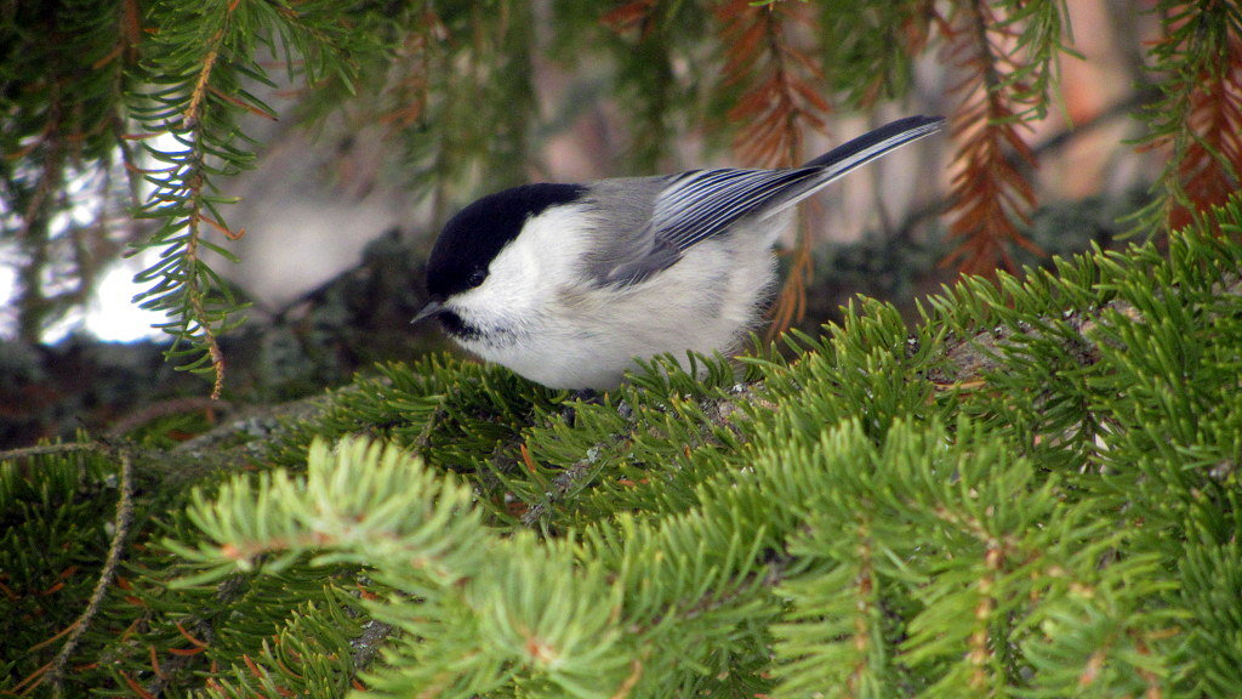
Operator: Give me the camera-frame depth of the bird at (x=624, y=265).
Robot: about 23 cm
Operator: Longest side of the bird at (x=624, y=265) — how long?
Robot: about 11 cm
